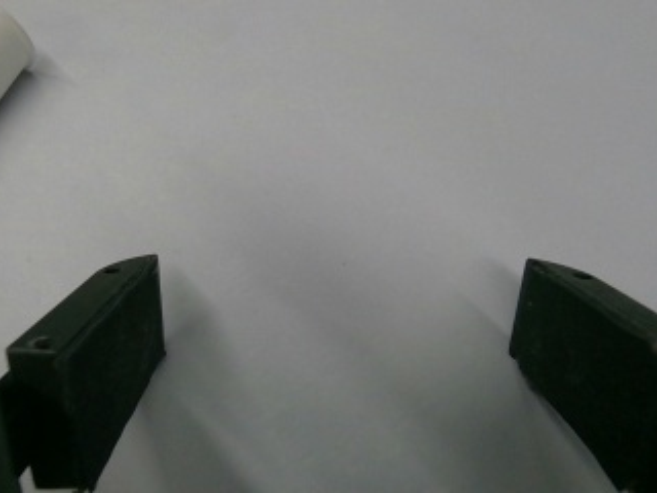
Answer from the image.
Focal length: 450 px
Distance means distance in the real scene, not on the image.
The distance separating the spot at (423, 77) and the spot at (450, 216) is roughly 5.4 centimeters.
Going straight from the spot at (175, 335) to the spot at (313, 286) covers 3.4 centimeters.
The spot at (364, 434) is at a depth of 9.3 centimeters.
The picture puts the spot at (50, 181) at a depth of 11.7 centimeters.
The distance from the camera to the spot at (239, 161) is 12.5 centimeters.
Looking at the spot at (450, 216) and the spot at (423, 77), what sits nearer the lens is the spot at (450, 216).
